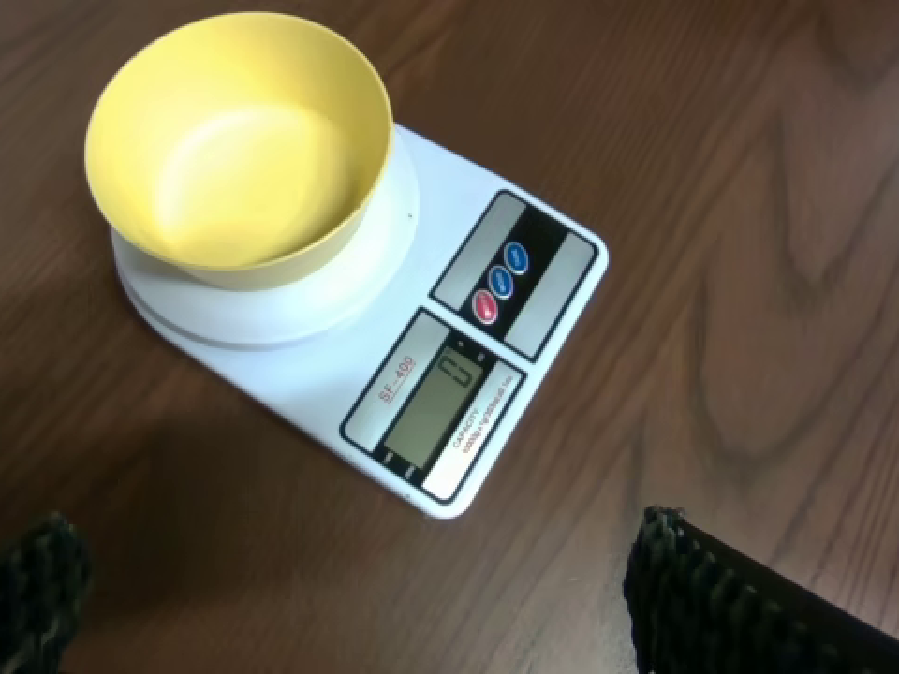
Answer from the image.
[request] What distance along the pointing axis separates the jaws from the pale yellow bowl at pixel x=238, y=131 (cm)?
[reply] 22.2 centimetres or so.
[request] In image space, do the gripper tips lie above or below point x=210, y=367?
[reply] In the image, the gripper tips are below point x=210, y=367.
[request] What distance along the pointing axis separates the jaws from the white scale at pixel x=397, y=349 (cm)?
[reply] 16.4 centimetres or so.
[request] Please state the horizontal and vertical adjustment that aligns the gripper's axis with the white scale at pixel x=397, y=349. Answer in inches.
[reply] Shift 0.6 inches to the right and 1.9 inches down.
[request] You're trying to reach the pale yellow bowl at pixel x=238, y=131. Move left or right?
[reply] left
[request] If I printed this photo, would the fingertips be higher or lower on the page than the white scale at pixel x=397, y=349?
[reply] In the photo, the fingertips appear lower than the white scale at pixel x=397, y=349.
